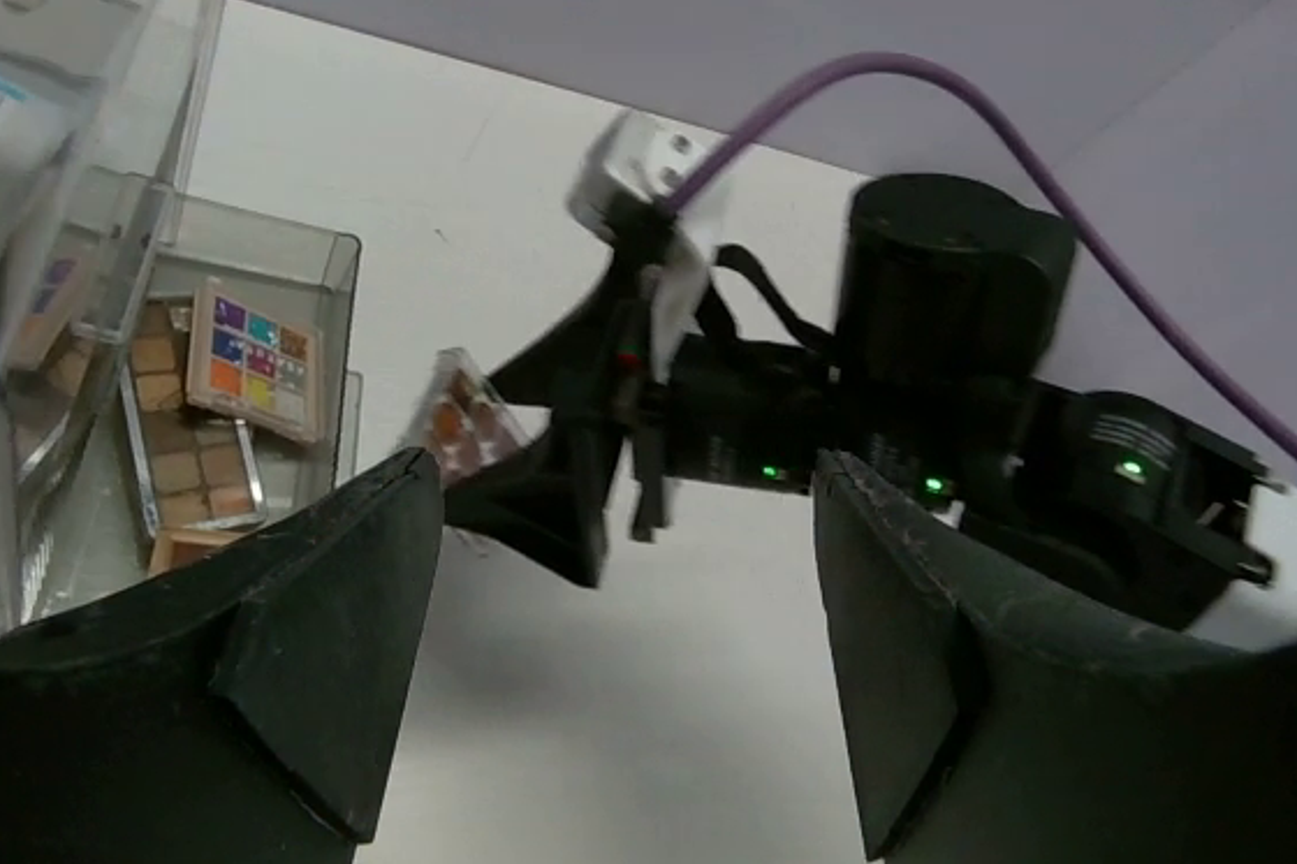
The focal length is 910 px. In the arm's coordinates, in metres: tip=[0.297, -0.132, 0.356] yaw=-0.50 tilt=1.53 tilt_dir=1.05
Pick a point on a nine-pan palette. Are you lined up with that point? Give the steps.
Nine-pan palette: at (198, 476)
Where the gripper would land if it went straight down: (226, 816)
Error right in the image: about -0.056 m
Error up in the image: about 0.136 m
Image right, in the arm's axes = (cos(yaw), sin(yaw)) = (cos(-0.50), sin(-0.50)) = (0.878, -0.479)
Image up, in the arm's axes = (-sin(yaw), cos(yaw)) = (0.479, 0.878)
Move = error right * image right + error up * image up = -0.056 * (0.878, -0.479) + 0.136 * (0.479, 0.878) = (0.016, 0.146) m
New position = tip + move = (0.297, -0.132) + (0.016, 0.146) = (0.313, 0.014) m
Distance to move = sqrt(0.016^2 + 0.146^2) = 0.147 m
Lined up (within 0.02 m)? 0.147 >= 0.02, so no
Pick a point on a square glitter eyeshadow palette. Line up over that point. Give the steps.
Square glitter eyeshadow palette: at (253, 364)
Where the gripper would land if it went straight down: (226, 816)
Error right in the image: about -0.049 m (as if seen from straight overhead; perspective puts the point's pixel right of the landing spot)
Error up in the image: about 0.196 m
Image right, in the arm's axes = (cos(yaw), sin(yaw)) = (cos(-0.50), sin(-0.50)) = (0.878, -0.479)
Image up, in the arm's axes = (-sin(yaw), cos(yaw)) = (0.479, 0.878)
Move = error right * image right + error up * image up = -0.049 * (0.878, -0.479) + 0.196 * (0.479, 0.878) = (0.051, 0.196) m
New position = tip + move = (0.297, -0.132) + (0.051, 0.196) = (0.348, 0.064) m
Distance to move = sqrt(0.051^2 + 0.196^2) = 0.203 m
Lined up before moving (within 0.02 m)? 0.203 >= 0.02, so no
